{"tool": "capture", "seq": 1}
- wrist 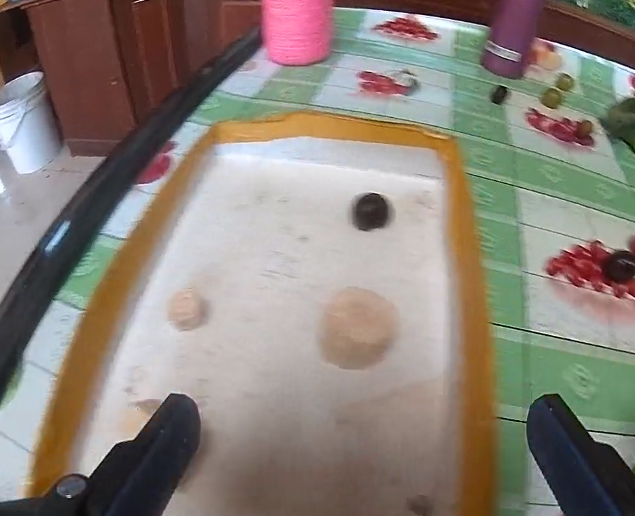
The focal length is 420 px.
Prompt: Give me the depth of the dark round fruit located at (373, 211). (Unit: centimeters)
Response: ~26.6 centimetres

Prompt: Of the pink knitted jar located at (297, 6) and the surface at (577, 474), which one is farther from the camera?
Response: the pink knitted jar located at (297, 6)

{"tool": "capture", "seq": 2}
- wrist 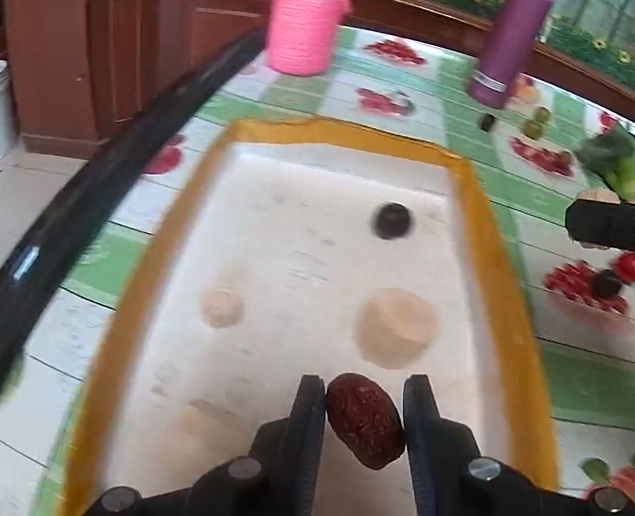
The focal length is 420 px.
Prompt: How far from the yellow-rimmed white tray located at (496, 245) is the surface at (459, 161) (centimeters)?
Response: ~8.7 centimetres

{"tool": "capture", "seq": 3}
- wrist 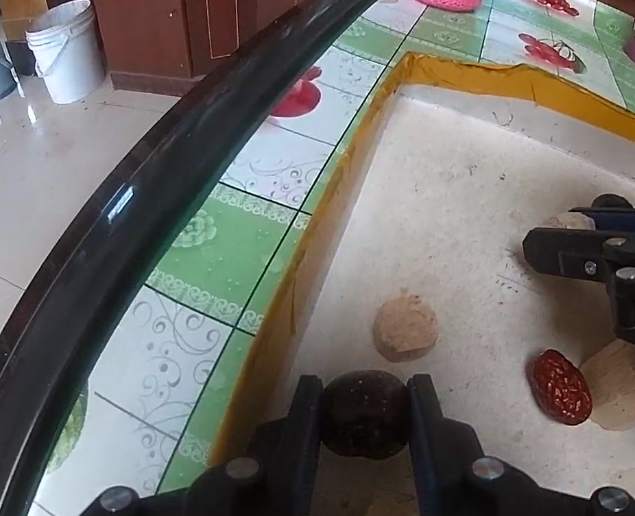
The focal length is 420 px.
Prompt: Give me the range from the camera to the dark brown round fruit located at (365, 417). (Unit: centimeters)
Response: ~10.4 centimetres

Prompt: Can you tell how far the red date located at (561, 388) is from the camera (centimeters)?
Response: ~12.4 centimetres

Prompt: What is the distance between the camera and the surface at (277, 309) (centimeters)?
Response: ~11.2 centimetres

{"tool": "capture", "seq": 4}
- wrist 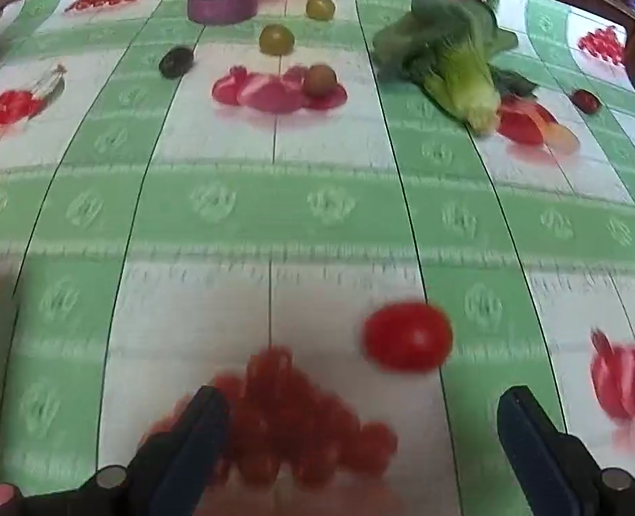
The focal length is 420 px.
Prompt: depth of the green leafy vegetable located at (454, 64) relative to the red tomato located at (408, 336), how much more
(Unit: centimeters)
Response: ~10.0 centimetres

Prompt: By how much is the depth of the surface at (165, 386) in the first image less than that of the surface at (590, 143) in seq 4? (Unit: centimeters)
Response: 7.8 centimetres

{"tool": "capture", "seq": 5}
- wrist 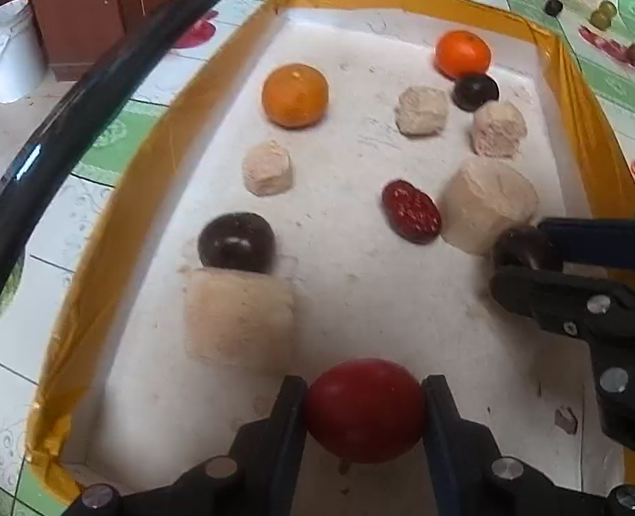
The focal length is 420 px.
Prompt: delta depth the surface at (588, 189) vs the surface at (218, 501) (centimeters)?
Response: ~10.5 centimetres

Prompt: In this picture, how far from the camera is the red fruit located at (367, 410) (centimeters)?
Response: ~9.7 centimetres

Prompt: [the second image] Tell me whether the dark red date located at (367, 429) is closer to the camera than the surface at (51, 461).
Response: yes

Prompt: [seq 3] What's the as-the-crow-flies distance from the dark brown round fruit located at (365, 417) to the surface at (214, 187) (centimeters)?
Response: ~12.5 centimetres

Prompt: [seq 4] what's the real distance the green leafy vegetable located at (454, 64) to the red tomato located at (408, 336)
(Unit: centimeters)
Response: ~19.2 centimetres

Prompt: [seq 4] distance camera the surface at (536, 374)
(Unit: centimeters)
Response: ~16.5 centimetres

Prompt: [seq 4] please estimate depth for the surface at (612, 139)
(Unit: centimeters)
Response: ~29.5 centimetres

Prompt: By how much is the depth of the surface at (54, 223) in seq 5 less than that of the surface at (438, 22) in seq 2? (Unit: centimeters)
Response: 91.6 centimetres

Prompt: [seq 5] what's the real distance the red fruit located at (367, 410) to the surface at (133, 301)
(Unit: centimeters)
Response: ~9.6 centimetres

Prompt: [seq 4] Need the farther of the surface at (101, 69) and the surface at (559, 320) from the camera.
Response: the surface at (101, 69)

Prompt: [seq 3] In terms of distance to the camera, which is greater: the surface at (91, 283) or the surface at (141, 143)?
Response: the surface at (141, 143)

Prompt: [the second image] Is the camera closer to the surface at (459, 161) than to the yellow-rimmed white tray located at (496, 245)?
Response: no

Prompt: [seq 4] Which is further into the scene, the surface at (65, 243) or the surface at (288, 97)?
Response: the surface at (288, 97)

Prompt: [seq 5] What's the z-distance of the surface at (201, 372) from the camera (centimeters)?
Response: ~13.7 centimetres

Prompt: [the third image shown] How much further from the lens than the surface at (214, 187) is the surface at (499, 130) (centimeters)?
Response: ~3.4 centimetres

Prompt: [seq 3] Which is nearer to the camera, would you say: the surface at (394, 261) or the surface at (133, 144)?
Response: the surface at (394, 261)

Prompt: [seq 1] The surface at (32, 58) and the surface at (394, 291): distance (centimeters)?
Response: ~207.9 centimetres

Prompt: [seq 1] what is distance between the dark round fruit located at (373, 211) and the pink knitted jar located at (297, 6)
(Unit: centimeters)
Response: ~26.9 centimetres

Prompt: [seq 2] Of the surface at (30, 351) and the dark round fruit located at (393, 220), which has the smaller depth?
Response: the surface at (30, 351)

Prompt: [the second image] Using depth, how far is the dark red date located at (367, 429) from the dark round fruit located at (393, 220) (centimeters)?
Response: ~18.9 centimetres

